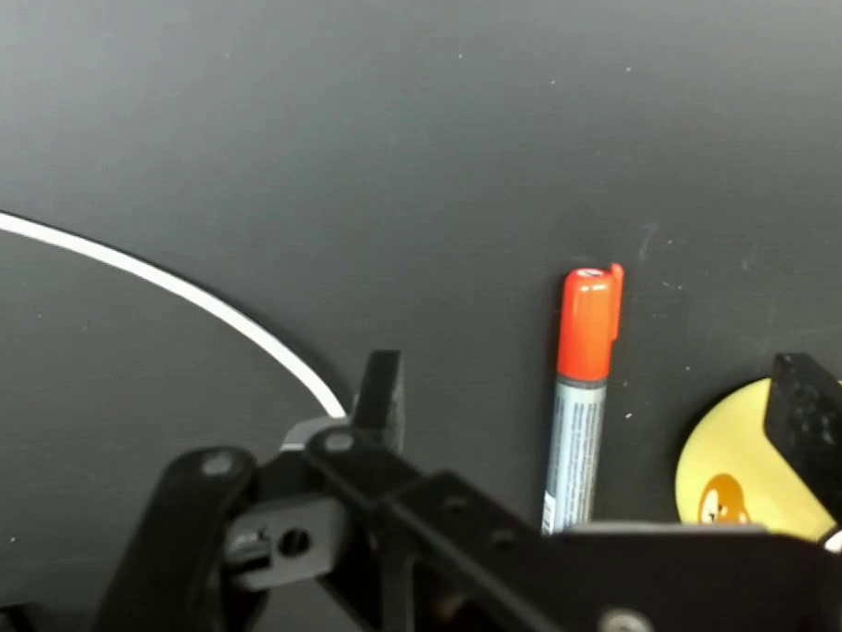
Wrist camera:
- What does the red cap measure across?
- 0.020 metres
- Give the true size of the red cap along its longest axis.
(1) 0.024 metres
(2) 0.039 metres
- 2
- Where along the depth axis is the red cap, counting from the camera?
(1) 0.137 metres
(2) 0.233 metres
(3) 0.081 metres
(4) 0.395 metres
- 2
